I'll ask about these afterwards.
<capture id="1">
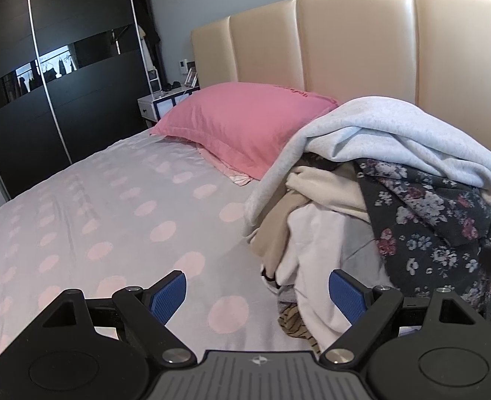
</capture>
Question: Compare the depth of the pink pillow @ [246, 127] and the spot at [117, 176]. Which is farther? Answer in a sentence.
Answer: The spot at [117, 176] is the more distant one.

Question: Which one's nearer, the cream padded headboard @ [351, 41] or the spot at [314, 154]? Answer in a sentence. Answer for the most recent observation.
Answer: The spot at [314, 154] is nearer.

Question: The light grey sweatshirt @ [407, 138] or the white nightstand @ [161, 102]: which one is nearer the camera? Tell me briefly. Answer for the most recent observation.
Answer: The light grey sweatshirt.

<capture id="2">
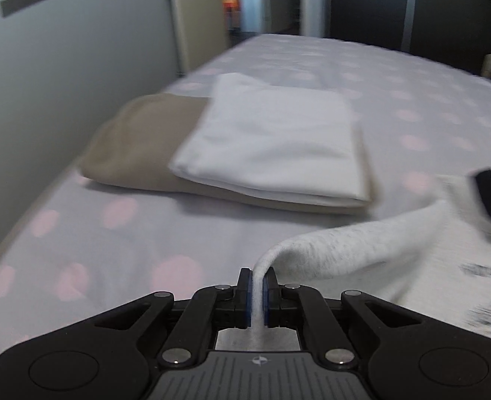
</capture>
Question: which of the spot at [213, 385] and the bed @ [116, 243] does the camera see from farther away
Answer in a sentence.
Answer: That would be the bed @ [116, 243].

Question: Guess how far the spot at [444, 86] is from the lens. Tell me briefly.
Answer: 78.1 cm or so.

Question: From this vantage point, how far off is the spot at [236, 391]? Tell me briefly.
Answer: Somewhere near 4.7 cm.

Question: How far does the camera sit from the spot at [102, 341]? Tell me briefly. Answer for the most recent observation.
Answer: Approximately 5.9 cm.

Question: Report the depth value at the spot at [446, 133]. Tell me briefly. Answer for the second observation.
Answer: Somewhere near 54.8 cm.

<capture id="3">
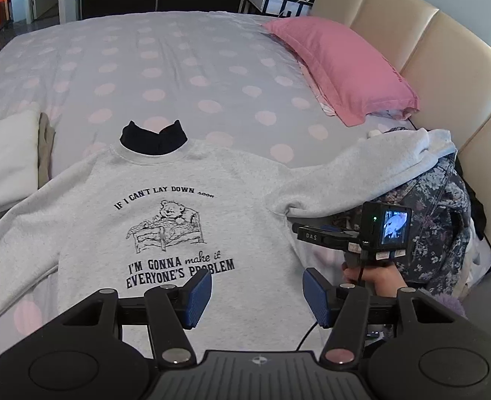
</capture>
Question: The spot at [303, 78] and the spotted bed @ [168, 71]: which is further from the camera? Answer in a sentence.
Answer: That's the spot at [303, 78].

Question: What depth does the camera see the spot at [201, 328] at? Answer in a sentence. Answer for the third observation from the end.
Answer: It's about 38.2 cm away.

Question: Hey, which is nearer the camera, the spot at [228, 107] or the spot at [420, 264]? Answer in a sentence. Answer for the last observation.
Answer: It's the spot at [420, 264].

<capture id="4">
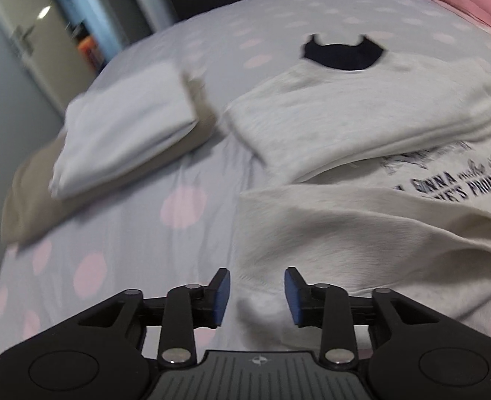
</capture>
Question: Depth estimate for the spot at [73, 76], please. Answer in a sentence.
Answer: The camera is 175.7 cm from the spot at [73, 76].

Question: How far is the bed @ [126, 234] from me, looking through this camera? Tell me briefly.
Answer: Maybe 35.7 cm.

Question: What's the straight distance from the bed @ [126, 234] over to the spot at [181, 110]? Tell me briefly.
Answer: Best guess: 18.9 cm.

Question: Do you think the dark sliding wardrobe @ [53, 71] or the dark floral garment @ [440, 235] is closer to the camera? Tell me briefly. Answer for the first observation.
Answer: the dark floral garment

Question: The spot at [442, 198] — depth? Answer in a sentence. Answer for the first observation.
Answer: That's 24.0 cm.

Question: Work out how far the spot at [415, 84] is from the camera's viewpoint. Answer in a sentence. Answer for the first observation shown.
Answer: Its depth is about 59.9 cm.

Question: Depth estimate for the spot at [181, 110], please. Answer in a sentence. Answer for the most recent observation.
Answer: Its depth is about 37.3 cm.

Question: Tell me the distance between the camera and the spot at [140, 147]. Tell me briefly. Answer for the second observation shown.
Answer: Maybe 43.6 cm.

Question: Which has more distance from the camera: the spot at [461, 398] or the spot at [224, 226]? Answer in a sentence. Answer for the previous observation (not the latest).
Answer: The spot at [224, 226] is the farther one.

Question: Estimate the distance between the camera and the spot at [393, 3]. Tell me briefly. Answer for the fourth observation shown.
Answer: 68.9 cm from the camera.

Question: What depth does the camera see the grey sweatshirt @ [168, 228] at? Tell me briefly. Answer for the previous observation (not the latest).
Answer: Looks like 50.4 cm.

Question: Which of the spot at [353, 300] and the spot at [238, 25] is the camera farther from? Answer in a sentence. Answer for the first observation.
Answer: My answer is the spot at [238, 25].

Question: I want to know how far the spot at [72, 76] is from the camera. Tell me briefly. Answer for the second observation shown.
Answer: Roughly 103.5 cm.

